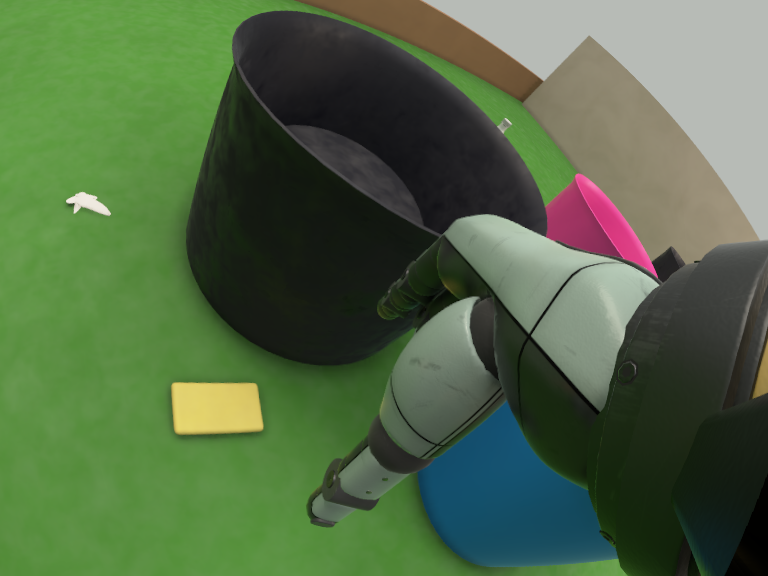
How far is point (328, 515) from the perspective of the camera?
0.423 ft

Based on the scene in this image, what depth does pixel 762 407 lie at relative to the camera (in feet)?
0.04

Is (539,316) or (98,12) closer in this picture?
(539,316)

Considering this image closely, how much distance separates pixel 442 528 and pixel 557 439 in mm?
663

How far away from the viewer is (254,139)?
381mm

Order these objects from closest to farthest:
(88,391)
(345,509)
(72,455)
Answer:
(345,509) < (72,455) < (88,391)

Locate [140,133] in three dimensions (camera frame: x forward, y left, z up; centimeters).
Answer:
(70.4, 55.1, 35.0)

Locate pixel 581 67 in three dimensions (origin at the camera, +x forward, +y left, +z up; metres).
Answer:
(2.792, -1.797, 2.006)

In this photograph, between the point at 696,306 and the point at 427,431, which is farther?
the point at 427,431

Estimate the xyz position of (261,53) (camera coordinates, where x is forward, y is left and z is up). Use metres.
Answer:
(0.538, 0.204, 0.390)

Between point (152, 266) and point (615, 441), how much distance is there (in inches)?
27.33

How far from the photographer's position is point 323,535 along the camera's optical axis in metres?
0.51

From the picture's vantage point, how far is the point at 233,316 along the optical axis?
0.59 m

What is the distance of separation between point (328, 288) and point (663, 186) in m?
3.16

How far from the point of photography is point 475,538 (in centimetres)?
53.5

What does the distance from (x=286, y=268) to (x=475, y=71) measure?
3084mm

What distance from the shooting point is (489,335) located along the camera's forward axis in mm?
86

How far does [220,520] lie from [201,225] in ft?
1.43

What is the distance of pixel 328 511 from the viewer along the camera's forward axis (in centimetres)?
12.7

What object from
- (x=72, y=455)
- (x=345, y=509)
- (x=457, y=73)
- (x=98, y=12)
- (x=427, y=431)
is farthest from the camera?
(x=457, y=73)

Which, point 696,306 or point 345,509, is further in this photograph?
point 345,509

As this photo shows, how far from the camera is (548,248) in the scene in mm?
88

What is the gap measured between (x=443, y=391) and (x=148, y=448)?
0.53 meters
